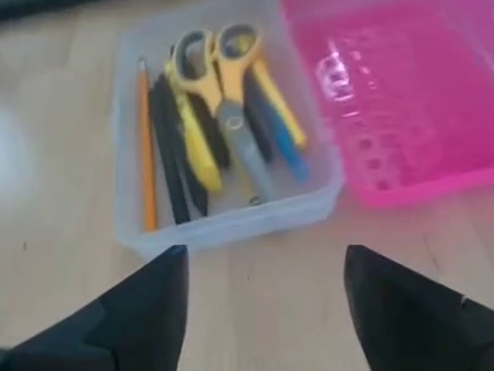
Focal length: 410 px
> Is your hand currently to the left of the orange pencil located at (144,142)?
No
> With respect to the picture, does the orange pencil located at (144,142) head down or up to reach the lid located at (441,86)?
Up
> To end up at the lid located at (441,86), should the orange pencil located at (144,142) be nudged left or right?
Right
